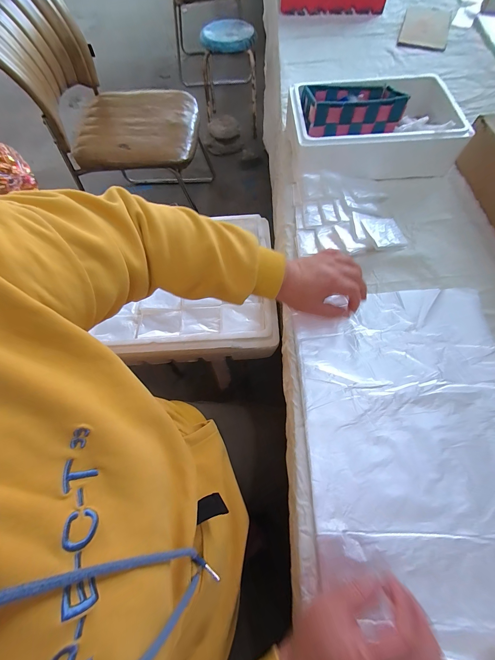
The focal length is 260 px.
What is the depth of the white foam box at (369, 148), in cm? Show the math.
Opposite edges: (288, 136), (469, 123)
Actual span ≈ 37.6 cm
Span in the image = sqrt((469 - 288)^2 + (136 - 123)^2) = 181 px
Distance = focal length * actual span / span in the image = 260 * 37.6 / 181 = 54.0 cm
